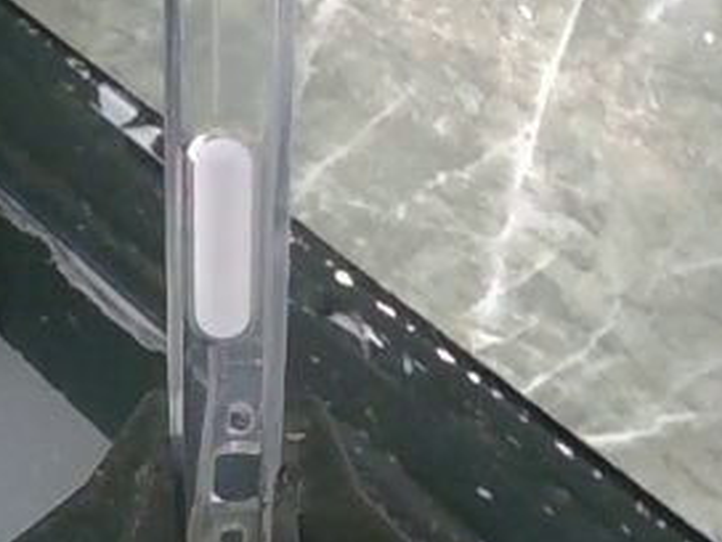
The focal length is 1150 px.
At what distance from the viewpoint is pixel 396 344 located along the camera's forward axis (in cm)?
33.9

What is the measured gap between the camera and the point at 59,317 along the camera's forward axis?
415 millimetres

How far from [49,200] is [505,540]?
198mm

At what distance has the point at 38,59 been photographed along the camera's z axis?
39.4 centimetres

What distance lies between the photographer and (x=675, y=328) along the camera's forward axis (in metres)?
0.29

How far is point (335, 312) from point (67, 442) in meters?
0.14

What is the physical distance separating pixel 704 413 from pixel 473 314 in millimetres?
67

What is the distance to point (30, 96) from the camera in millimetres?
401

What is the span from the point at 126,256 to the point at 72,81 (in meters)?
0.06

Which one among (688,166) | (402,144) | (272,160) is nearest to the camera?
(272,160)

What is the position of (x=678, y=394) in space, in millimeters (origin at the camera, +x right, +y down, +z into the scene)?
(79, 31, 296)

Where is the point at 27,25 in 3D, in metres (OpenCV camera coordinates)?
(-0.117, -0.086, 0.395)

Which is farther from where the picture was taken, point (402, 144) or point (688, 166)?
point (402, 144)

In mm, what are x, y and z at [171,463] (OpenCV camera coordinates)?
(-19, 19, 111)

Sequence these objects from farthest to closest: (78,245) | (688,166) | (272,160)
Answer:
(78,245) > (688,166) > (272,160)

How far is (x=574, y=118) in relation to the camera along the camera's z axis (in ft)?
0.96

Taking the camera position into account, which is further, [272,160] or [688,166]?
[688,166]

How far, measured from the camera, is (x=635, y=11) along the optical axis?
0.28 meters

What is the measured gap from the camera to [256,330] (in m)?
0.10

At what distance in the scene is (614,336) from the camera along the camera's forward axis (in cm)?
30.2

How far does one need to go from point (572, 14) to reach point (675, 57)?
28mm

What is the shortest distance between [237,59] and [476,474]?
0.26 metres
